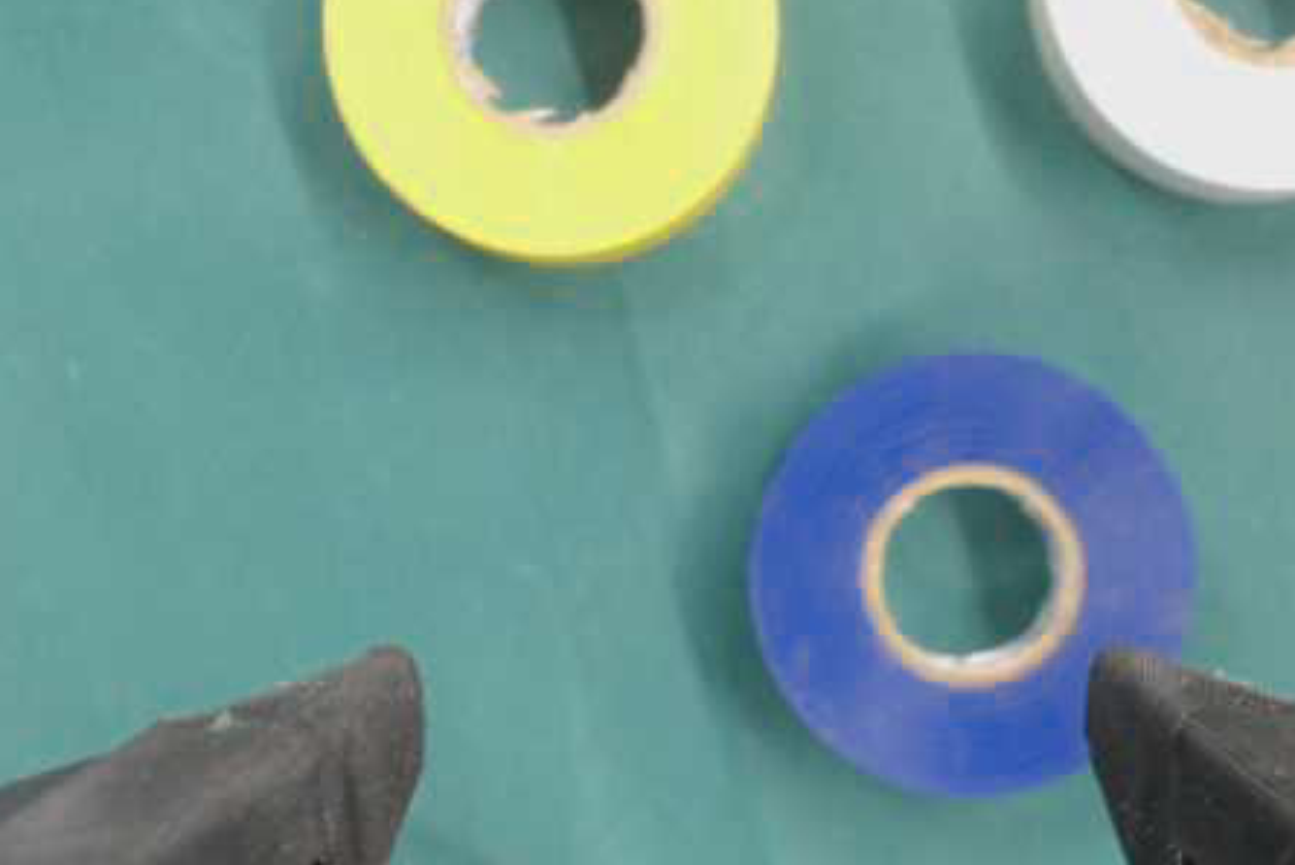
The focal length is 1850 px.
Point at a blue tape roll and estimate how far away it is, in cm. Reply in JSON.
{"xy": [979, 723], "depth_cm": 31.4}
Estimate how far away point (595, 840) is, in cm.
33.5
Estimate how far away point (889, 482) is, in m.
0.31
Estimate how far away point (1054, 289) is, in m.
0.33
